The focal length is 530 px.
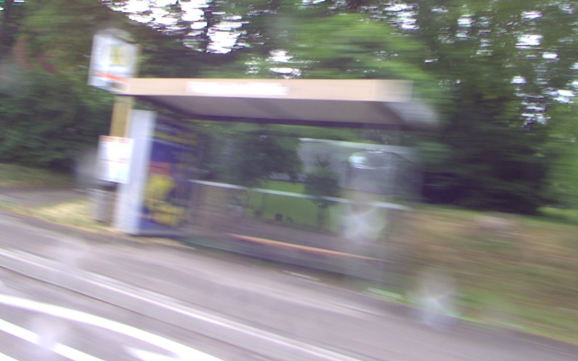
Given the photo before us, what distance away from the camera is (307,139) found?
961 cm

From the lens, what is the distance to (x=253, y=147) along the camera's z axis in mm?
8833

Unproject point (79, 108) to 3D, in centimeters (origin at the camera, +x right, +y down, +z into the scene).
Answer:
(-728, -242, 1816)

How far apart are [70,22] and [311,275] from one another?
6.98 metres

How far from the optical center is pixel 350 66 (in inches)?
360

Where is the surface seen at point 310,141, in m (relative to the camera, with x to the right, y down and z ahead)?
(0.38, -0.66, 9.60)

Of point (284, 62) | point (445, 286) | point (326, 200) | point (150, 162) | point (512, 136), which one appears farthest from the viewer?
point (512, 136)

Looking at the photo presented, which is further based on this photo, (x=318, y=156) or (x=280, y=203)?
(x=280, y=203)

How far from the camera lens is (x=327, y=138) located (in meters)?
8.23

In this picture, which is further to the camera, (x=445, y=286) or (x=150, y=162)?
(x=150, y=162)

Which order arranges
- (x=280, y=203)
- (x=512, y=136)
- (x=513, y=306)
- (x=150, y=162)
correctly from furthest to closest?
(x=512, y=136) → (x=280, y=203) → (x=150, y=162) → (x=513, y=306)

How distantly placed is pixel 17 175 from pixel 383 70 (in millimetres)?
12195

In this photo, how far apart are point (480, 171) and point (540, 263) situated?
9734 mm

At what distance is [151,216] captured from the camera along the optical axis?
8521 mm

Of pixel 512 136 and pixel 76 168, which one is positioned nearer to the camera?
pixel 512 136

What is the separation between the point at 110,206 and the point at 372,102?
5.79m

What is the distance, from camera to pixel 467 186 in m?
16.6

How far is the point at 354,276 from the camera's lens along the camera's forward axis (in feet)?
26.4

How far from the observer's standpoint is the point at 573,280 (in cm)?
756

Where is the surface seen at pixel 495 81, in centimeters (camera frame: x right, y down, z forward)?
(524, -242, 1387)

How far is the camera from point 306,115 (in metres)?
7.96

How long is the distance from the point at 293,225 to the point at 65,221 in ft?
14.6

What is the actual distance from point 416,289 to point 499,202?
34.5ft
